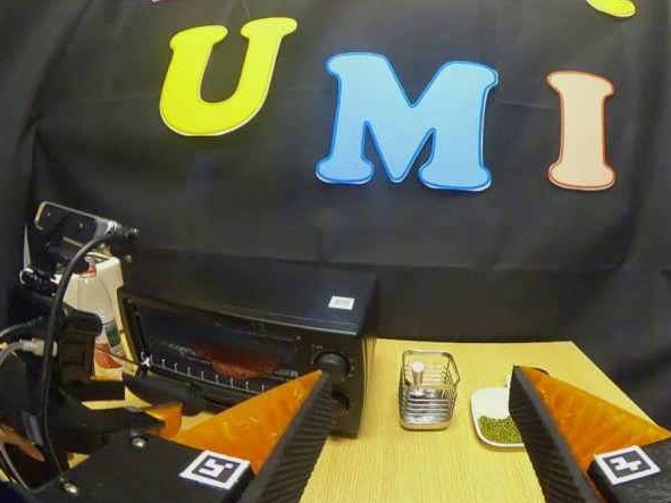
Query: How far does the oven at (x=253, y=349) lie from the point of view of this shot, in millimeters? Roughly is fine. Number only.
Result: 423
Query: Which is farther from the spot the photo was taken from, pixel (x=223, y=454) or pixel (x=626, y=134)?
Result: pixel (x=626, y=134)
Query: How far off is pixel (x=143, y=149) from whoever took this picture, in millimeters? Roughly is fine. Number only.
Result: 761
